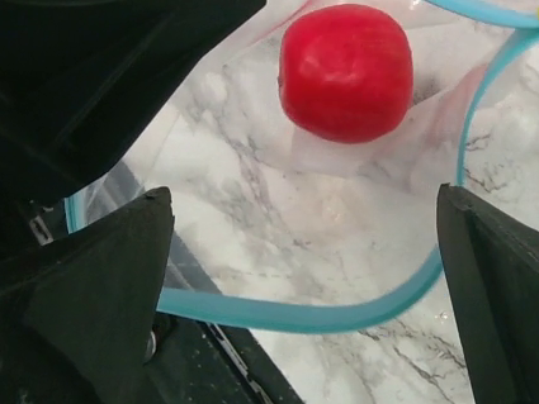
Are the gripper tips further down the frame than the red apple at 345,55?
Yes.

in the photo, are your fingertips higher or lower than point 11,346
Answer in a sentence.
In the photo, the fingertips appear higher than point 11,346.

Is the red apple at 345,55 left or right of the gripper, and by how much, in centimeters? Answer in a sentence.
Lining my fingers up with the red apple at 345,55 takes a sideways move of 1.6 cm to the right.

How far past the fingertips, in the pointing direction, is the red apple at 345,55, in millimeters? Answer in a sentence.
For the fingertips to be even with the red apple at 345,55, the arm must advance 106 mm.

